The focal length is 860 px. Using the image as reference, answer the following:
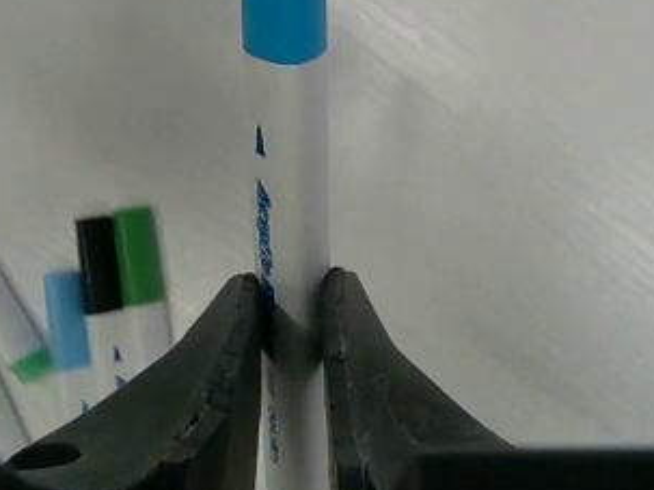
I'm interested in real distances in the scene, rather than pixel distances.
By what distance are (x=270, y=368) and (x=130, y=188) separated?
0.458ft

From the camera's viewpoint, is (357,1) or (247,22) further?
(357,1)

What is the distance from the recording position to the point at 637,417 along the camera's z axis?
0.25 m

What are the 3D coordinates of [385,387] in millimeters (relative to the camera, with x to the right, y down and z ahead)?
(6, 15, 94)

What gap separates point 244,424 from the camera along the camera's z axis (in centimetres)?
10.7

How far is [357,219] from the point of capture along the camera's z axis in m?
0.26

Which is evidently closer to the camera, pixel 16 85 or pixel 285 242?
pixel 285 242

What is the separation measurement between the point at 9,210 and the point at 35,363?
0.05 meters

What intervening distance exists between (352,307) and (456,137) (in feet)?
0.44

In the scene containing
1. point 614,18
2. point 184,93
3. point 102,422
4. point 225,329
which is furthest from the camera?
point 184,93

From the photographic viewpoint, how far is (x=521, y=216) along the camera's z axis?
248 mm

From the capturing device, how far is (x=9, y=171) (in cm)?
27.1

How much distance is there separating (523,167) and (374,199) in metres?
0.04

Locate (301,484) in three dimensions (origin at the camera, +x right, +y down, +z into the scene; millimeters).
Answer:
(-4, 41, 149)

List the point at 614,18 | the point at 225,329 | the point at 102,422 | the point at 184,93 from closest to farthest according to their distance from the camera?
the point at 102,422, the point at 225,329, the point at 614,18, the point at 184,93

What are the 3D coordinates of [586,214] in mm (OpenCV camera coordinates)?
(74, -9, 245)

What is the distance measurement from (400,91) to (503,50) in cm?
3.2

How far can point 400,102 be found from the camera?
250 millimetres

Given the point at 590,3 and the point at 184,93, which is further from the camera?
the point at 184,93

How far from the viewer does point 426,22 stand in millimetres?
247

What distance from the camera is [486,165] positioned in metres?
0.25

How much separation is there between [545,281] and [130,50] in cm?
14.4

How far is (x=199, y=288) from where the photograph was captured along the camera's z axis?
0.868 ft
